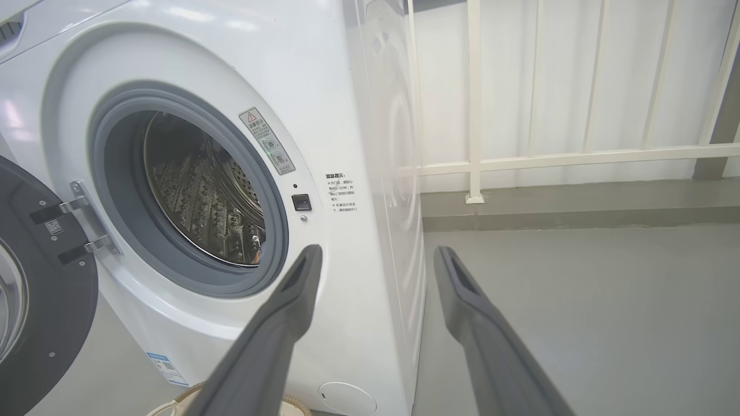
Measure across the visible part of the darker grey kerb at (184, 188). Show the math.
True span ≈ 33.0 cm
Edge pixels: (108, 96), (266, 286)
Span in the image = √((266 − 108)² + (286 − 96)²) = 247 px
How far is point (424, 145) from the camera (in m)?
1.18
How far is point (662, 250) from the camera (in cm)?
82.6
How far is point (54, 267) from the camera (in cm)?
42.3
